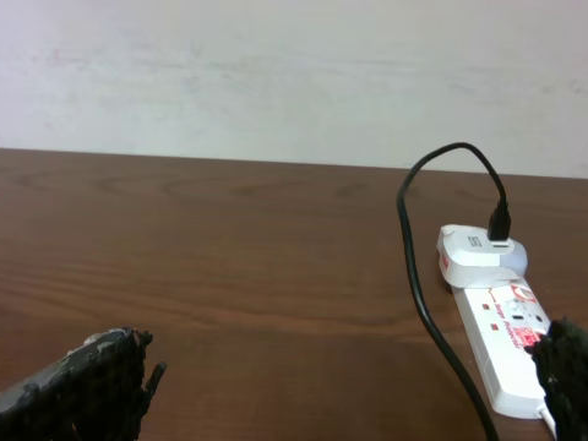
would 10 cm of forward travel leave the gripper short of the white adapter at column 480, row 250 yep
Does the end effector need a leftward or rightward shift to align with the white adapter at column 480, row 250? right
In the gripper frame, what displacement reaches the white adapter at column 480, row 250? right by 12.3 cm / down by 9.3 cm / forward by 22.3 cm
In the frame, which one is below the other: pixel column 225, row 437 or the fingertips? pixel column 225, row 437
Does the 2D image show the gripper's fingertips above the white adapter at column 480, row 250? nope
